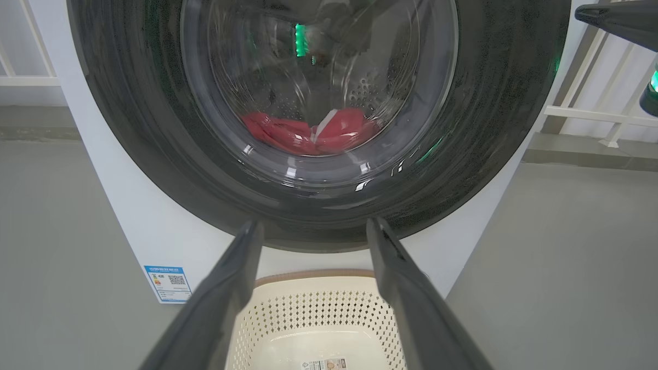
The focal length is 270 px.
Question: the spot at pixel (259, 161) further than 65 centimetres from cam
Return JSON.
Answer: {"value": false}

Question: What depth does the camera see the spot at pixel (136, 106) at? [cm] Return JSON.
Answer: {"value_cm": 26.8}

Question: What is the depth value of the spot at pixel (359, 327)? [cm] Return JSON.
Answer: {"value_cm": 50.6}

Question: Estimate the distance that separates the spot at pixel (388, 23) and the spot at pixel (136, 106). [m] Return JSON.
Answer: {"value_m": 0.289}

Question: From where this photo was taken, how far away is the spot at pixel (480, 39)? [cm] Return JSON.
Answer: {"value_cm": 25.6}

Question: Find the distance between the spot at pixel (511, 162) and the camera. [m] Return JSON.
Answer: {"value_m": 0.369}

